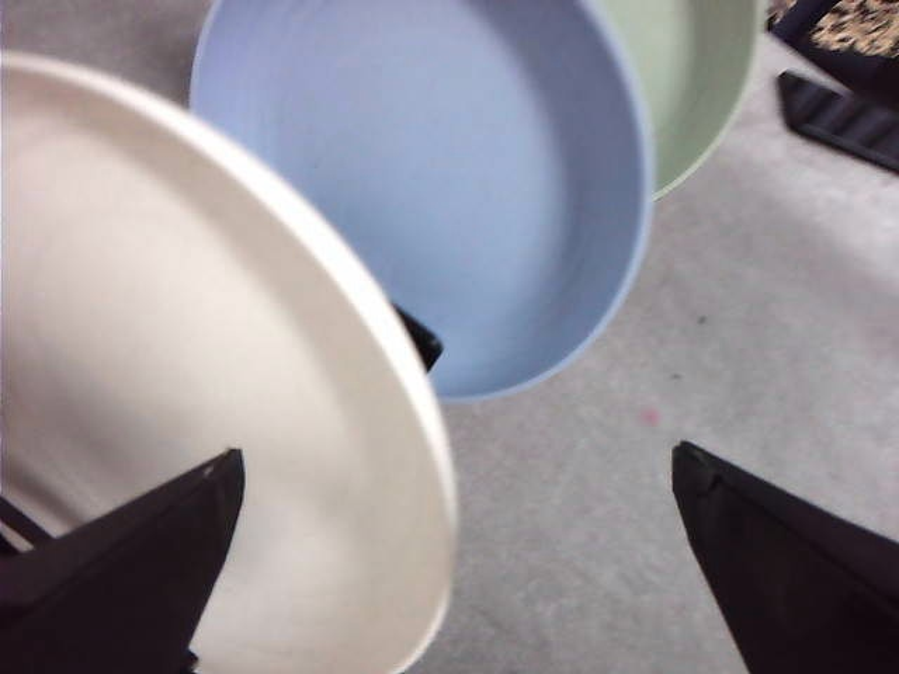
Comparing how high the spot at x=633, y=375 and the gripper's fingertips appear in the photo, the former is higher.
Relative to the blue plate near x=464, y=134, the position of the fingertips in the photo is lower.
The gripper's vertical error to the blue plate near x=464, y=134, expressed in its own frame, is 2.3 inches up.
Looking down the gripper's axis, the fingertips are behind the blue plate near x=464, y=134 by 5.7 inches.
